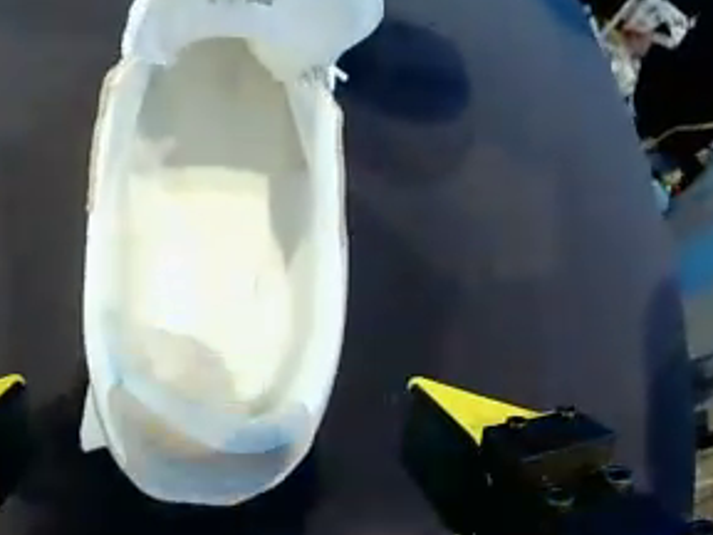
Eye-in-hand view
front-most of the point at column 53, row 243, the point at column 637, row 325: the point at column 53, row 243
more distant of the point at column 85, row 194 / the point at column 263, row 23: the point at column 85, row 194
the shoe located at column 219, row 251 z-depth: 241 mm
